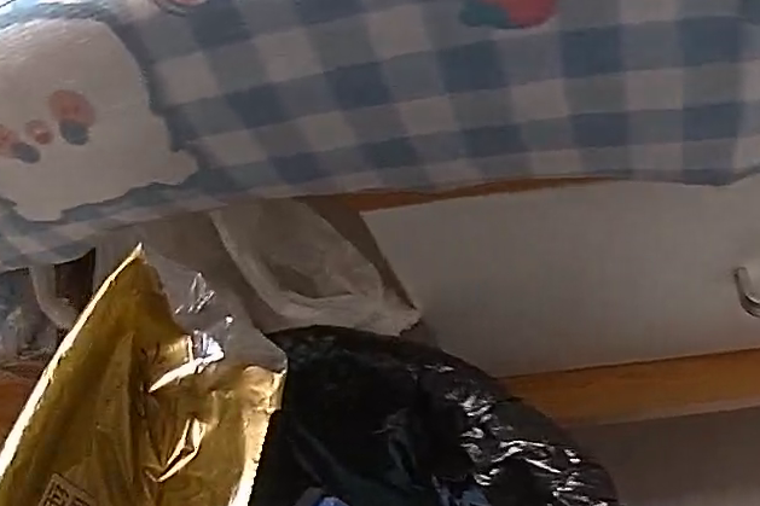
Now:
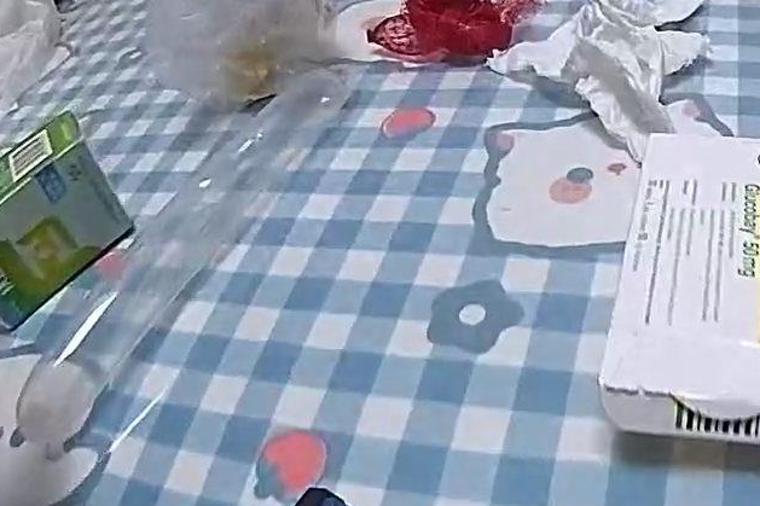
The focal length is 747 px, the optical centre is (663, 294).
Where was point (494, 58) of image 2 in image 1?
out of view
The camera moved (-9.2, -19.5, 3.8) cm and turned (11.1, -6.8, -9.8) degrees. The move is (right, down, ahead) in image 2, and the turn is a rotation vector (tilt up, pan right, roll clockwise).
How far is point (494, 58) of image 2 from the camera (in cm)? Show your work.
In image 1: out of view, so can't triangulate
Estimated depth ≈ 33.0 cm
